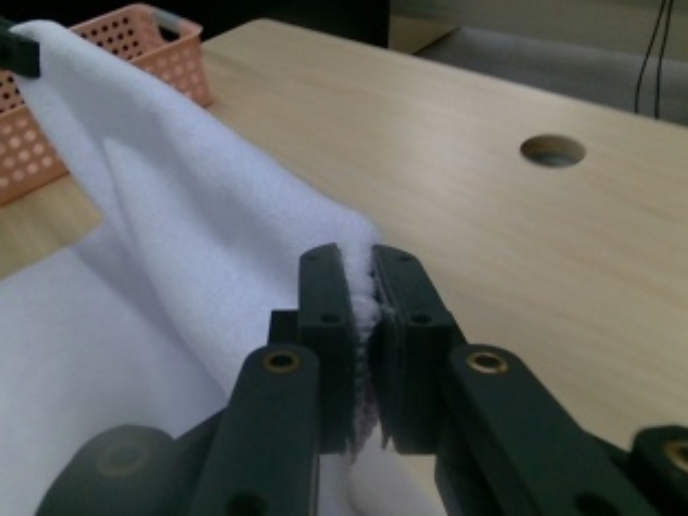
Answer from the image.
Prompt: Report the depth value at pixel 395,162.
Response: 0.419 m

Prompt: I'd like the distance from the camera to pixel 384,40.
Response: 1.468 m

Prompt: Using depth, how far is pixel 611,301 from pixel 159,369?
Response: 0.276 m

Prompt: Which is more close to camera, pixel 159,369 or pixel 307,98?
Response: Pixel 159,369

